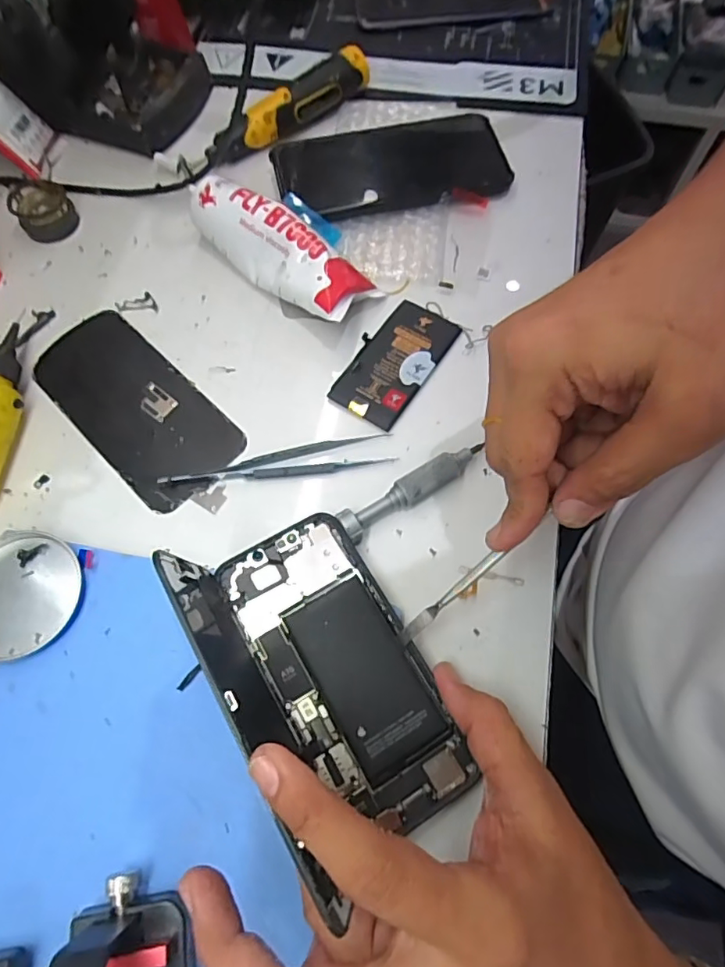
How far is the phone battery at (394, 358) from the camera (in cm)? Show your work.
Opposite edges: (432, 312), (355, 416)
Actual span parallel to the image plane ~ 8.0 cm
Span in pixels = sqrt((432 - 355)**2 + (416 - 312)**2) = 129 px
Focal length ~ 540 px
Depth = focal length * actual span / span in pixels = 540 * 8.0 / 129 = 33.5 cm
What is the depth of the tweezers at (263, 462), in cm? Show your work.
Opposite edges: (157, 482), (394, 459)
Actual span parallel to the image plane ~ 13.7 cm
Span in pixels = sqrt((394 - 157)**2 + (482 - 459)**2) = 238 px
Depth = focal length * actual span / span in pixels = 540 * 13.7 / 238 = 31.1 cm
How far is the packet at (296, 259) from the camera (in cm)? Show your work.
Opposite edges: (197, 182), (346, 315)
Actual span parallel to the image plane ~ 12.9 cm
Span in pixels = sqrt((346 - 197)**2 + (315 - 182)**2) = 200 px
Depth = focal length * actual span / span in pixels = 540 * 12.9 / 200 = 34.8 cm
